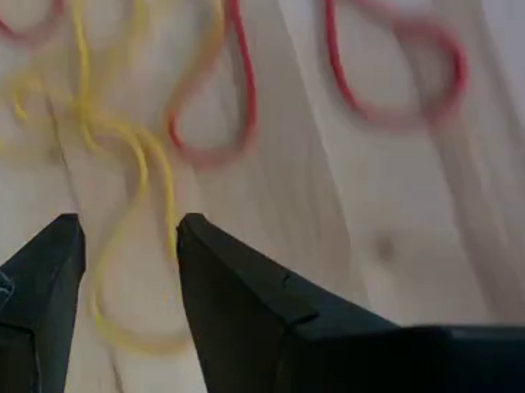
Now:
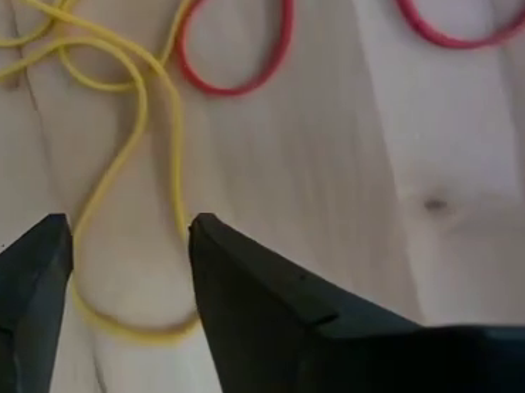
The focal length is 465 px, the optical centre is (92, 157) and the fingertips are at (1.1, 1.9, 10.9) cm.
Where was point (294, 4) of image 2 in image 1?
[257, 95]
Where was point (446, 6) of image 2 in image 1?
[383, 93]
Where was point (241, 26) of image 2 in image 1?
[219, 109]
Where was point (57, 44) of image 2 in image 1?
[82, 125]
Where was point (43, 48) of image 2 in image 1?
[72, 128]
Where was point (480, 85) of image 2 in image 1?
[415, 154]
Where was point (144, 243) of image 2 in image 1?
[149, 275]
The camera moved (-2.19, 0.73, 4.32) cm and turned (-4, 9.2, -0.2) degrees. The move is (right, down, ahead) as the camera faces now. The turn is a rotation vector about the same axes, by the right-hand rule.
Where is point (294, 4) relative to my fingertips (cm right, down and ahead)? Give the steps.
Match in image 1: (257, 95)
Lens distortion: small
Corrected for the turn = (257, 95) rotated by (4, -9.2, 0.2) degrees = (178, 65)
Shift in x = 178 - 294 = -116 px
Pixels from centre = 178 - 92 = 86 px
Depth = (focal length × move right - pixels from centre × move ahead) / shift = (465 × (-2.19) - 86 × 4.32) / (-116) = (-1018.35 - 371.52) / (-116) = -1389.87 / (-116) = 12.0 cm
Right of the camera = (x - centre x) × depth / focal length = (294 - 92) × 12.0 / 465 = 5.2 cm
Down from the camera = (y - centre y) × depth / focal length = (4 - 157) × 12.0 / 465 = -3.9 cm
Offset = (right, down, depth) - fingertips = (5.2, -3.9, 12.0) - (1.1, 1.9, 10.9) = (4.1, -5.8, 1.1) cm
Between the fingers? no
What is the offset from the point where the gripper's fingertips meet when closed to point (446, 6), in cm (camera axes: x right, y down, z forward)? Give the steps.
Match in image 1: (383, 93)
Lens distortion: small
Corrected for the turn = (383, 93) rotated by (4, -9.2, 0.2) degrees = (291, 67)
Shift in x = 291 - 446 = -155 px
Pixels from centre = 291 - 92 = 199 px
Depth = (focal length × move right - pixels from centre × move ahead) / shift = (465 × (-2.19) - 199 × 4.32) / (-155) = (-1018.35 - 859.68) / (-155) = -1878.03 / (-155) = 12.1 cm
Right of the camera ≈ 9.4 cm
Down from the camera ≈ -4.0 cm
Offset = (right, down, depth) - fingertips = (9.4, -4.0, 12.1) - (1.1, 1.9, 10.9) = (8.3, -5.9, 1.2) cm
Between the fingers? no
